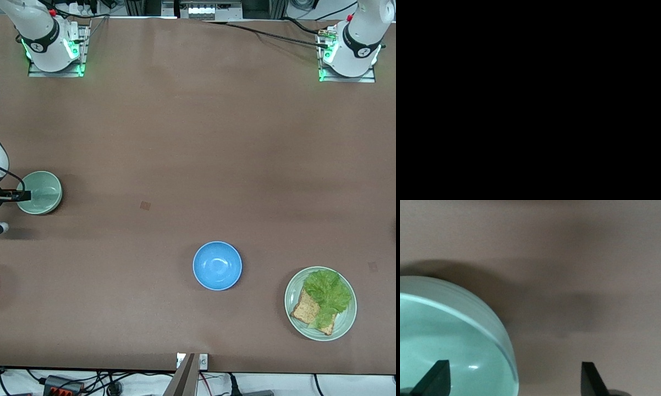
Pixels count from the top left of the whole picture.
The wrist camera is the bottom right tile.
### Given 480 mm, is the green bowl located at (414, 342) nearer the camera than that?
Yes

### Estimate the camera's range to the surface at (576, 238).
161 mm

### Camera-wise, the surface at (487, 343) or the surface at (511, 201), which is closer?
The surface at (511, 201)

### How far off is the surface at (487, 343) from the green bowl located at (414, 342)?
60 mm

